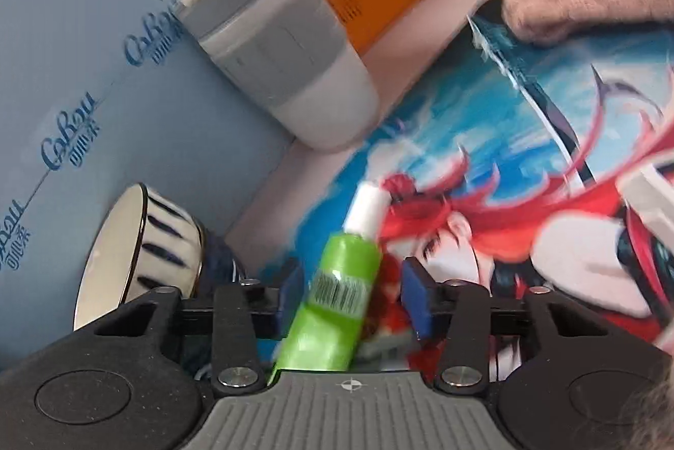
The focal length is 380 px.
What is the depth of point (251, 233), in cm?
26.8
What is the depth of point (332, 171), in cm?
25.8
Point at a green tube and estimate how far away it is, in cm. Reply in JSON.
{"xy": [324, 335], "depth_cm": 14.7}
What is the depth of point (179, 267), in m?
0.17
